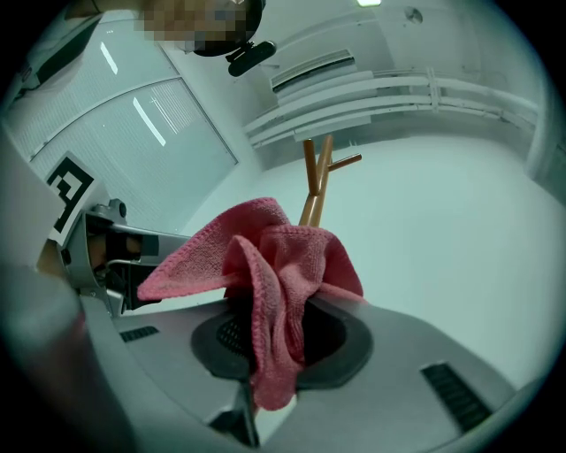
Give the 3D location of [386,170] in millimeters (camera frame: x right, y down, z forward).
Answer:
(648, -347, 683)

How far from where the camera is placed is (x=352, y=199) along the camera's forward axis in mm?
670

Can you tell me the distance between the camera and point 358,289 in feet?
0.31

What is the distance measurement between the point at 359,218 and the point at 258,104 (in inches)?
73.71

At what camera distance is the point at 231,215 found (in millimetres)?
97

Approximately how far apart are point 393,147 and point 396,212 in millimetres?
732

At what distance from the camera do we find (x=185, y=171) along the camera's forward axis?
87.1 cm

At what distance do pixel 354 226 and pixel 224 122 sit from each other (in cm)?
146.4

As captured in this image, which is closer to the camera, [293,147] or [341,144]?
[341,144]

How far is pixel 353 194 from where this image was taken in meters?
0.69

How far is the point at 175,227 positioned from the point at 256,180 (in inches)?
37.25

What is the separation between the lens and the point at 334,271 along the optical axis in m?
0.10

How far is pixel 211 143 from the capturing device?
3.319 ft

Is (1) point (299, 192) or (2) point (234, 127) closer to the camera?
(1) point (299, 192)

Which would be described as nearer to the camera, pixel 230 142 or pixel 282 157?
pixel 230 142

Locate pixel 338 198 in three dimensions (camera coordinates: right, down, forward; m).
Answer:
(0.310, -0.153, 0.722)

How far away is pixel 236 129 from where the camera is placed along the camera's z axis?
119.6 cm
